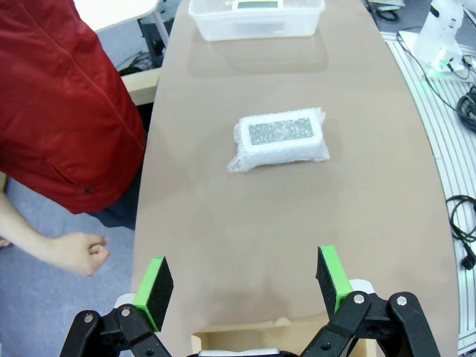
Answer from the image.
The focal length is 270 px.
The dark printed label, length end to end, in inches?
4.2 in.
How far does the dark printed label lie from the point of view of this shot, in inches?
17.6 in.
